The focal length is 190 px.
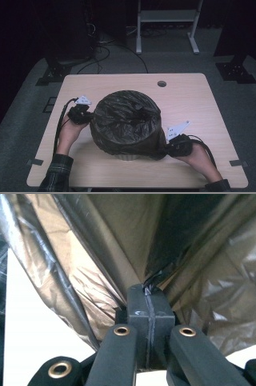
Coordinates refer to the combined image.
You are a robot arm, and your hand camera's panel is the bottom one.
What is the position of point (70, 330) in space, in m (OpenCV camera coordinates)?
(-0.044, 0.031, 0.146)

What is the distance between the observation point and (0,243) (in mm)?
277

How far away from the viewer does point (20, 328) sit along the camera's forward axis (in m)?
0.15

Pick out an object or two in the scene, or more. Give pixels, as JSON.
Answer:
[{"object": "bag", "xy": [148, 246]}]

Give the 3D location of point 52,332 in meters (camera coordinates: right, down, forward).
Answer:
(-0.058, 0.033, 0.149)

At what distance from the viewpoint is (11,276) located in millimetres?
179

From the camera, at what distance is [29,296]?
167 mm

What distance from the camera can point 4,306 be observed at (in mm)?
250

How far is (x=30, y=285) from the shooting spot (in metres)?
0.17

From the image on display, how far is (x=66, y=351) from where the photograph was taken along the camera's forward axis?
136mm

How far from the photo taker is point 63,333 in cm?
14.8
